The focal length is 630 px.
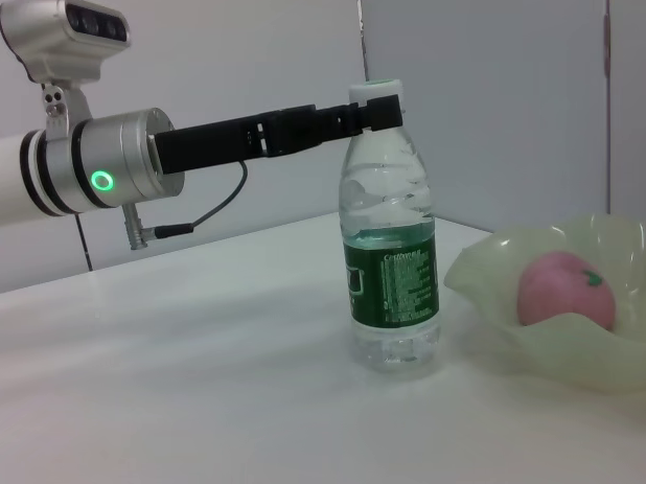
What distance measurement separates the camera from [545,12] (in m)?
0.544

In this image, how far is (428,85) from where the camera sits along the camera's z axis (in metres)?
0.727

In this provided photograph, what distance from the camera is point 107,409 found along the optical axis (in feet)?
1.410

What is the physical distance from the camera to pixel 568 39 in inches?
20.85

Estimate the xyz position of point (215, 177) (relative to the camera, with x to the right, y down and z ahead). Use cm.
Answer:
(-13.4, -8.1, 79.4)

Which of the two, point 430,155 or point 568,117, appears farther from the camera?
point 430,155

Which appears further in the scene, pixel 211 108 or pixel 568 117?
pixel 211 108

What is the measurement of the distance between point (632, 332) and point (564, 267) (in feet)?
0.207

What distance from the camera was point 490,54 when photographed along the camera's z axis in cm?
61.9

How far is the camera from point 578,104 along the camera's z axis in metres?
0.538

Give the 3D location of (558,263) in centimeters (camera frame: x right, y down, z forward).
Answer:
(16.2, 1.5, 43.6)

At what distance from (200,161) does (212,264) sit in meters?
0.349

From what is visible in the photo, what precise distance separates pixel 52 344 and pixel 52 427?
15.2 centimetres

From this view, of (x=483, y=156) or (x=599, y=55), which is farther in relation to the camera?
(x=483, y=156)

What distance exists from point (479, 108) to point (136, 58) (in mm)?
383

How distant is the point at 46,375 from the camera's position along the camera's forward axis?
19.44 inches

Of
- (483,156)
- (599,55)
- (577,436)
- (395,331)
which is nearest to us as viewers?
(577,436)

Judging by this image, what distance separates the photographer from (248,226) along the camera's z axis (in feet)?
2.721

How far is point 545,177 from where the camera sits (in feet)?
1.946

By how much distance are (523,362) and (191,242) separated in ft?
1.628

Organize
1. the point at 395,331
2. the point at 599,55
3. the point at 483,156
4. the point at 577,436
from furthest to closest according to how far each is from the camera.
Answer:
1. the point at 483,156
2. the point at 599,55
3. the point at 395,331
4. the point at 577,436

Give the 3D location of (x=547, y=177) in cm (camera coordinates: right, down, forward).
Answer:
(20.9, -6.0, 59.2)

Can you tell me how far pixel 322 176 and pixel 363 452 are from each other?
1.799 feet
